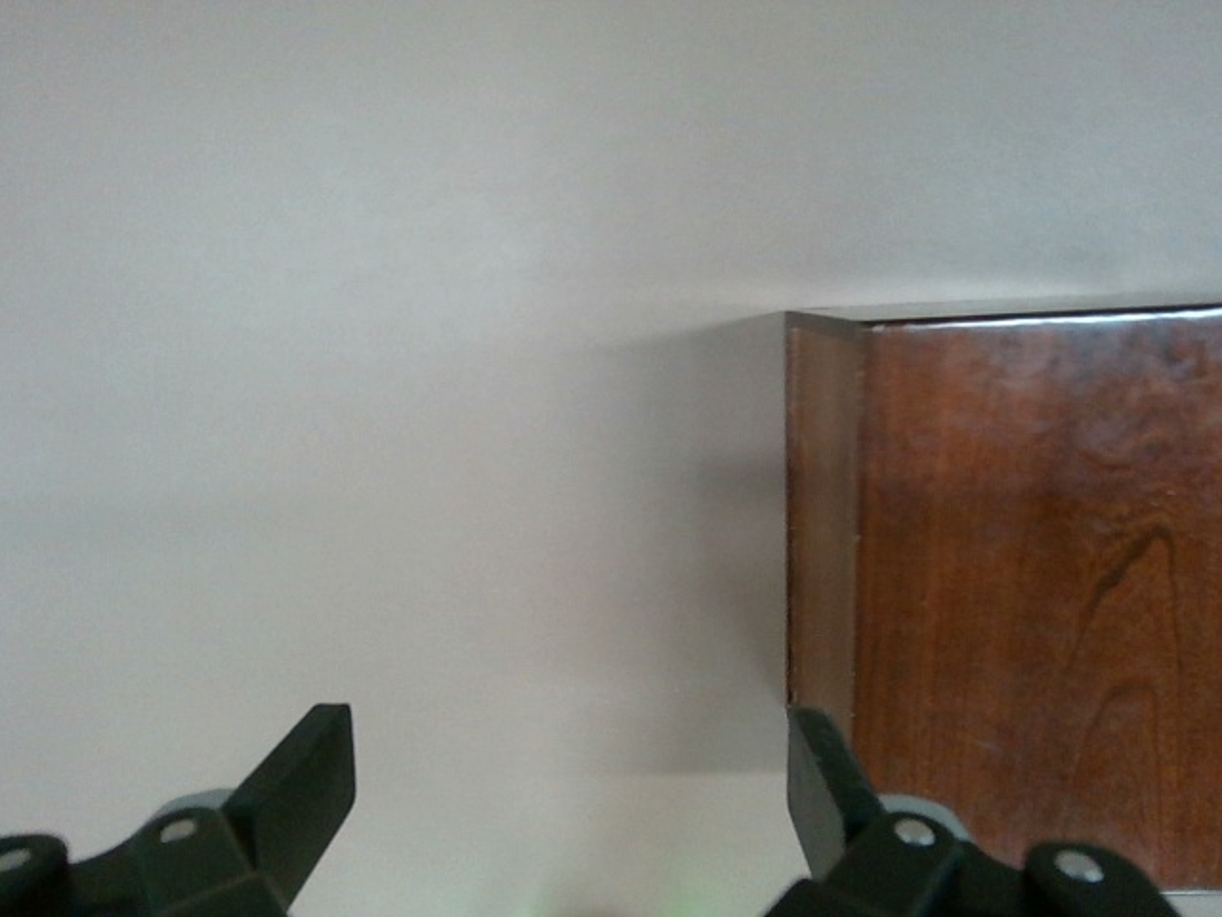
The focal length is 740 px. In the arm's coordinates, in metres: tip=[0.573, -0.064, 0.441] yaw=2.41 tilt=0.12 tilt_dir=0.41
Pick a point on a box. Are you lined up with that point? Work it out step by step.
Box: pixel (1032, 612)
Going straight down, the gripper lands at: (631, 436)
Error right in the image: about 0.224 m
Error up in the image: about -0.067 m
Image right, in the arm's axes = (cos(yaw), sin(yaw)) = (cos(2.41), sin(2.41)) = (-0.744, 0.668)
Image up, in the arm's axes = (-sin(yaw), cos(yaw)) = (-0.668, -0.744)
Move = error right * image right + error up * image up = 0.224 * (-0.744, 0.668) + (-0.067) * (-0.668, -0.744) = (-0.122, 0.199) m
Target = tip + move = (0.573, -0.064) + (-0.122, 0.199) = (0.451, 0.135) m
Distance to move = sqrt((-0.122)^2 + 0.199^2) = 0.233 m
Lined up (within 0.02 m)? 0.233 >= 0.02, so no
